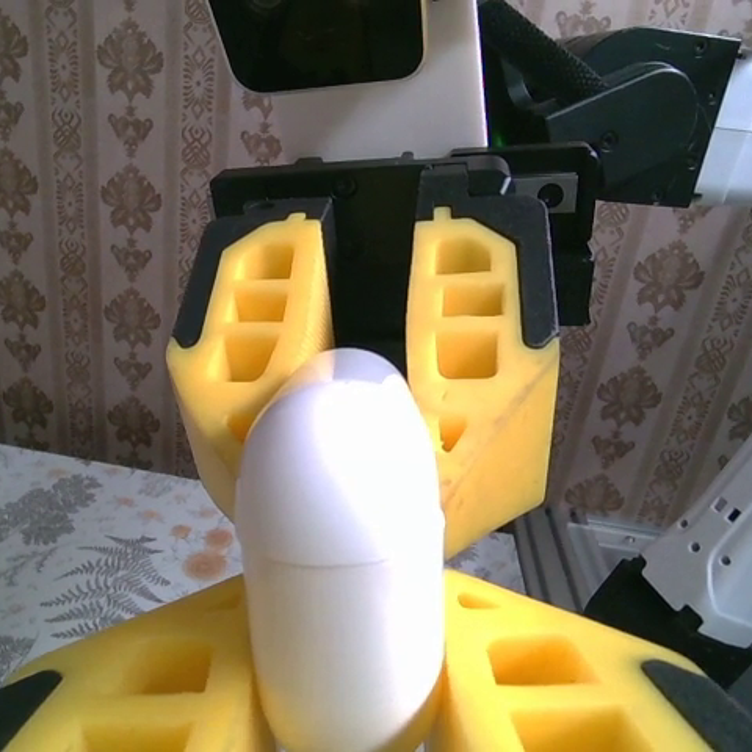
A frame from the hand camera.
What would it take, sideways and vertically, for the arm to point at the case?
Left: 0.1 centimeters and up: 3.4 centimeters.
what is distance of the case to the camera
5.7 centimeters.
